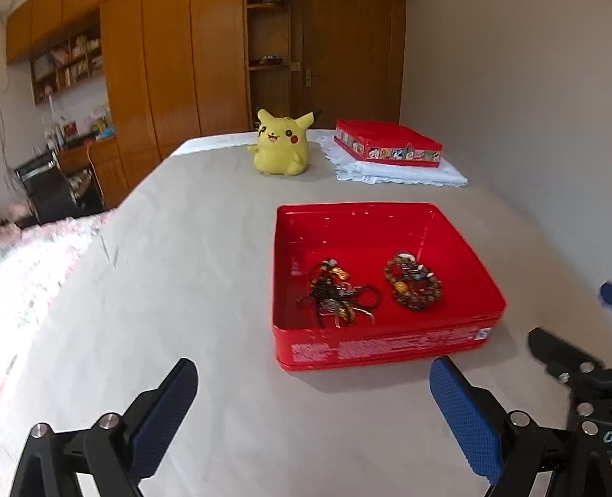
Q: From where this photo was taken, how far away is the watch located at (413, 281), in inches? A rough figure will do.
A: 14 in
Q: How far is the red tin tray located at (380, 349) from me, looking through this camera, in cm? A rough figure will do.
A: 26 cm
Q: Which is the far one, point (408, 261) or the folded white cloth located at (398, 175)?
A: the folded white cloth located at (398, 175)
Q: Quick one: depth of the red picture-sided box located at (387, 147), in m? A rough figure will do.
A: 0.66 m
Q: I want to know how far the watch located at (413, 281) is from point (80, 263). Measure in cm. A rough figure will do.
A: 56 cm
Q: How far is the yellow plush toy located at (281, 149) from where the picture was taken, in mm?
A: 608 mm
